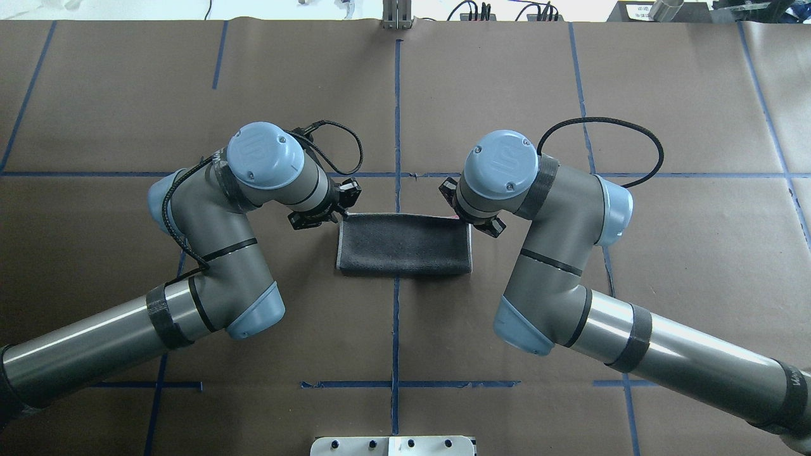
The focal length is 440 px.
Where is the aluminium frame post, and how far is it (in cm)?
(396, 14), 99.2 cm
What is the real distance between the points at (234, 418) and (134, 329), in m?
0.310
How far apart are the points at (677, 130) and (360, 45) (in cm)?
71.6
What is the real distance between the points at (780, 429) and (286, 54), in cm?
105.1
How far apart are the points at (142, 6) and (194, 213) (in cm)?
100.7
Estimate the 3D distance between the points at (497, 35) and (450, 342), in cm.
70.8
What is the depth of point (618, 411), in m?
0.741
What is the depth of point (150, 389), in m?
0.750
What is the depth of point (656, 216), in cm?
86.4
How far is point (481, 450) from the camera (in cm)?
71.9
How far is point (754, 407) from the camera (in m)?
0.468
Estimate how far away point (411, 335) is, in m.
0.786
